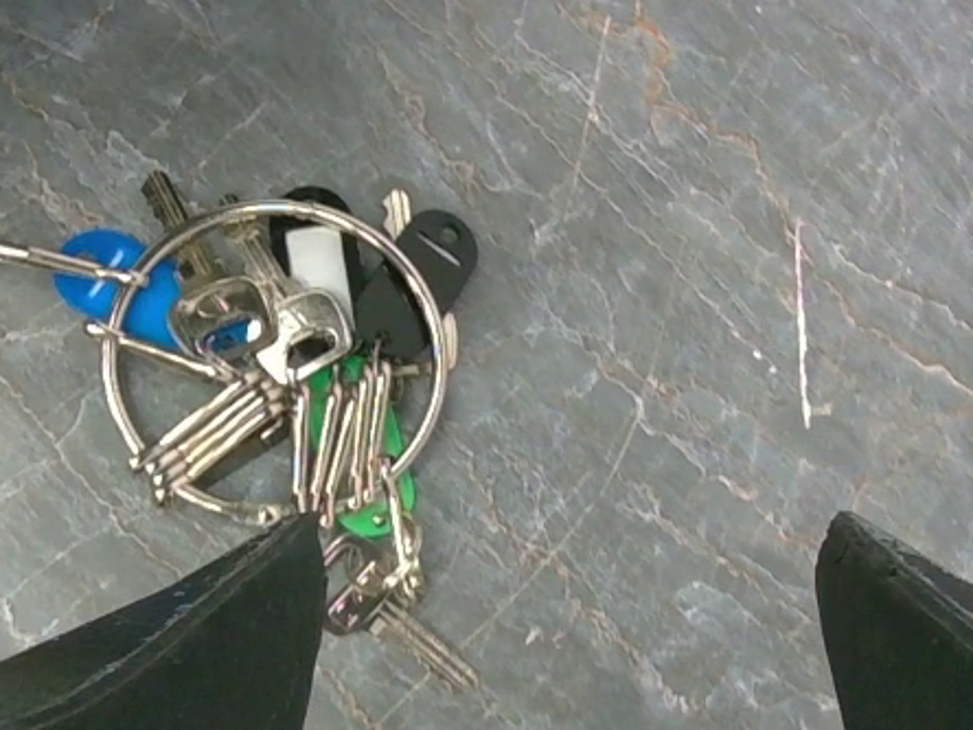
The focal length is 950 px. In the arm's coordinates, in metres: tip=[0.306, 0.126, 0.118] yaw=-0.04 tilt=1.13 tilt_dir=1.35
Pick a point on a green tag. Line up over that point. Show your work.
Green tag: at (373, 518)
Spot straight below the gripper: (426, 566)
Error right in the image ≈ -0.014 m
Error up in the image ≈ 0.012 m
Image right, in the arm's axes = (cos(yaw), sin(yaw)) = (cos(-0.04), sin(-0.04)) = (0.999, -0.040)
Image up, in the arm's axes = (-sin(yaw), cos(yaw)) = (0.040, 0.999)
Move = error right · image right + error up · image up = -0.014 · (0.999, -0.040) + 0.012 · (0.040, 0.999) = (-0.014, 0.013) m
Target = tip + move = (0.306, 0.126) + (-0.014, 0.013) = (0.292, 0.139) m
Length of the move = √((-0.014)² + 0.013²) = 0.019 m
Lined up before moving (within 0.02 m)? 0.019 < 0.02, so yes
